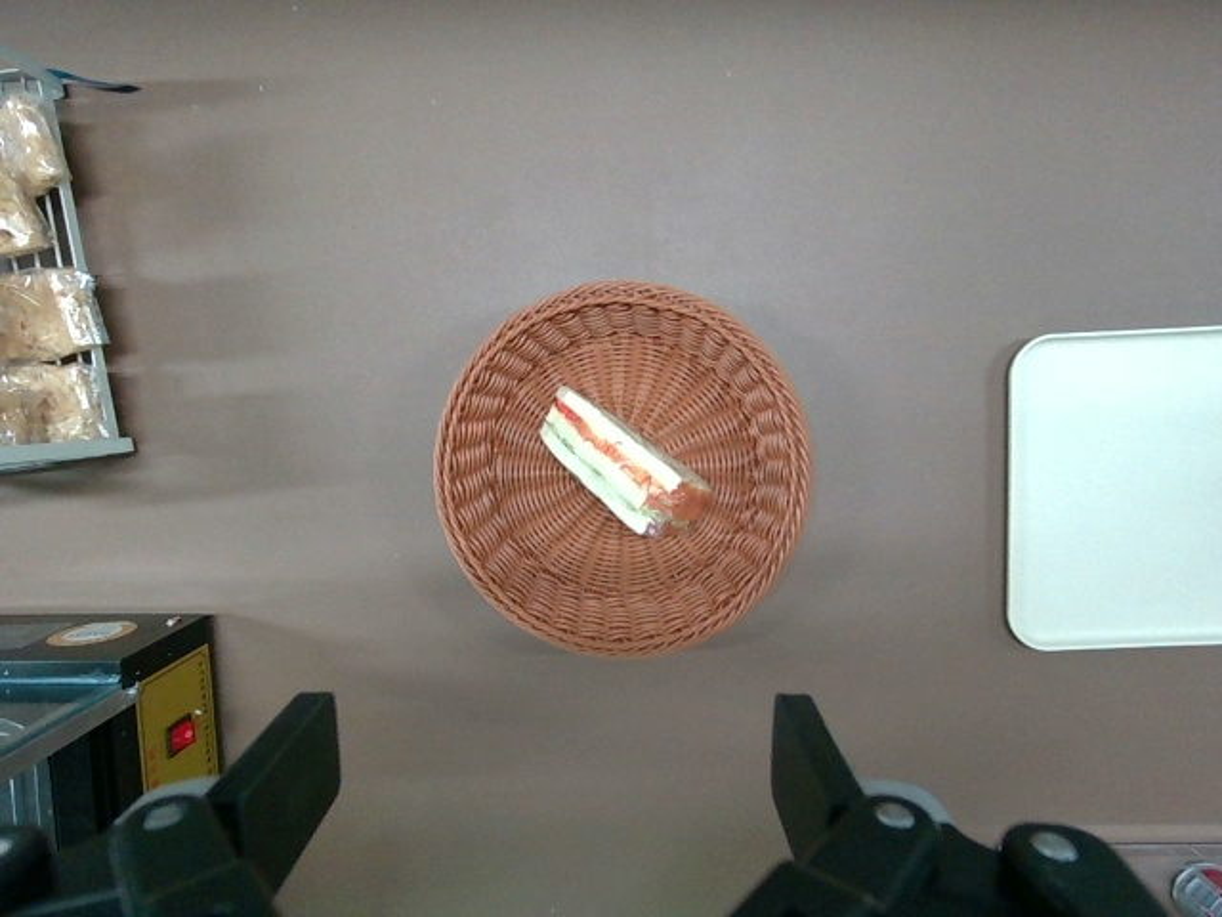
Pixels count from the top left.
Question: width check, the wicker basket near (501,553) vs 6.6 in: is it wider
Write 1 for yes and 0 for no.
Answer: 1

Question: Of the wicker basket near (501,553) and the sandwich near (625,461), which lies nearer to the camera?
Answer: The sandwich

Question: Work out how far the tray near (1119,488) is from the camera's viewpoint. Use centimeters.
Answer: 61.4 cm

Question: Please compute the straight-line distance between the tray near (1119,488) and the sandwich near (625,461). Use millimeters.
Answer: 424 mm

